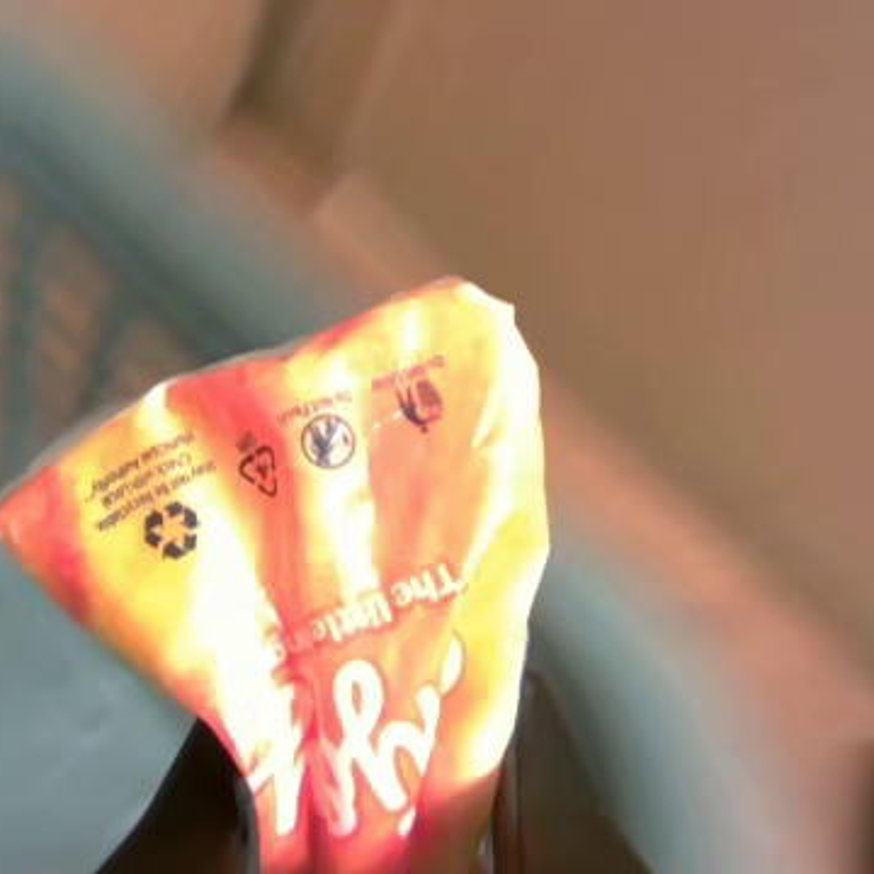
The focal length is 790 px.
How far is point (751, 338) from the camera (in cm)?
49.4
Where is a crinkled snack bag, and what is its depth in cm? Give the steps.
Position in the image: (287, 530)
Edges: (211, 369), (509, 741)
Apparent size = √((509 − 211)² + (741 − 369)²) = 477 px
Actual size ≈ 4.5 cm
Depth = focal length × actual size ÷ apparent size = 790 × 4.5 ÷ 477 = 7.5 cm
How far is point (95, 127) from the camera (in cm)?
55.3
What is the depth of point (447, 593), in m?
0.073
